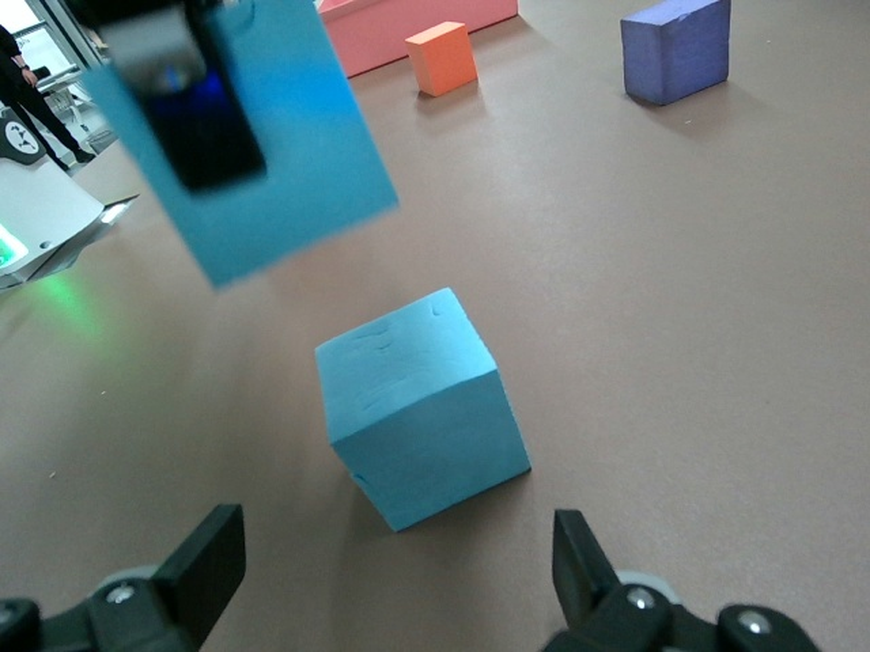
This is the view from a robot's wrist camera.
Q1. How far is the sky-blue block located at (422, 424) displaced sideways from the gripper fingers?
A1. right by 5mm

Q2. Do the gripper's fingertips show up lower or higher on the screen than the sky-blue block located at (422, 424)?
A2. lower

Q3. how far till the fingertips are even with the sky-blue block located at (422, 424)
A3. 23mm

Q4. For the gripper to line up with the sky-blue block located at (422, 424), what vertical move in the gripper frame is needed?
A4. up by 24mm

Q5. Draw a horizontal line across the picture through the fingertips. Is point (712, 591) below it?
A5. yes

